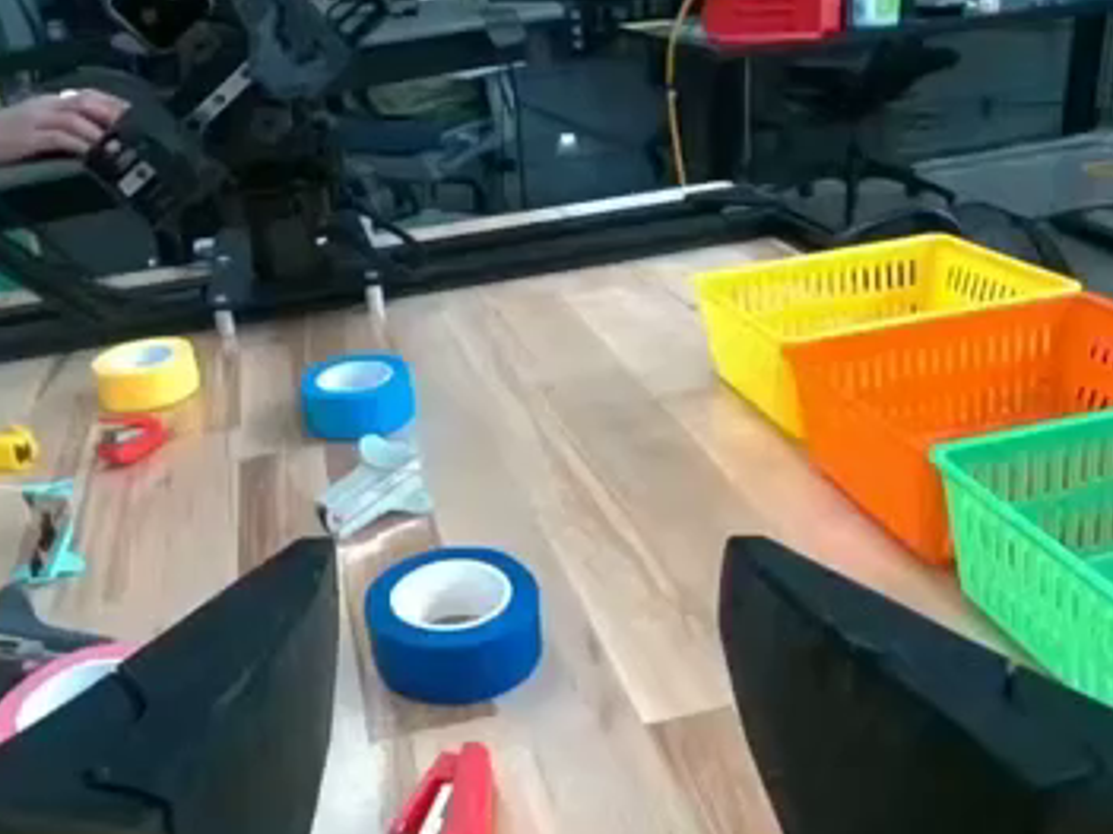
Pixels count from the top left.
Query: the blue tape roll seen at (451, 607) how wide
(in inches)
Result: 2.3 in wide.
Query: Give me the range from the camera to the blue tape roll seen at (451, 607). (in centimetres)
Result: I'd say 36.8 cm.
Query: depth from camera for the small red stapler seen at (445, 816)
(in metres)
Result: 0.285 m, roughly.
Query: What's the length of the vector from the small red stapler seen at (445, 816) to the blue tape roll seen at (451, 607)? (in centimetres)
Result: Best guess: 9.3 cm.
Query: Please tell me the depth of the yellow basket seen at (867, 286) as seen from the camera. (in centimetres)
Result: 57.4 cm or so.
